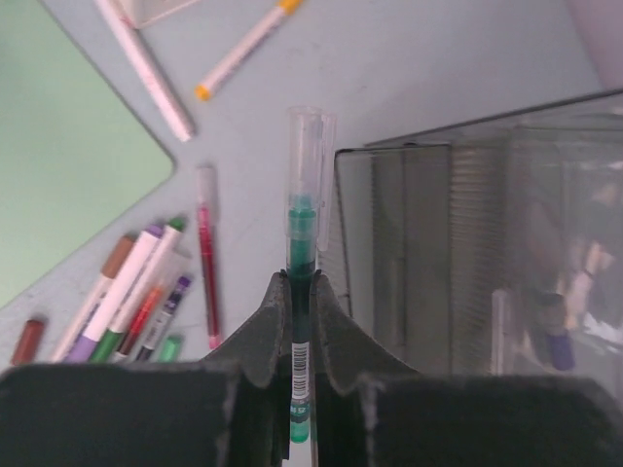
(1) How far is the spot at pixel 173,318 from where the picture was taken in cm? Just the number.
Solution: 32.3
(2) The spot at pixel 489,153 closer than the spot at pixel 215,281?
Solution: yes
(3) which of the spot at pixel 168,110 and the spot at pixel 403,400 does the camera see from farther away
Solution: spot at pixel 168,110
(4) distance the spot at pixel 168,110 and the spot at pixel 489,153
I need it in cm. Just the number.
Solution: 21.4
(5) Distance between the spot at pixel 403,400 and the spot at pixel 107,190 please
I need it in cm. Just the number.
Solution: 30.8
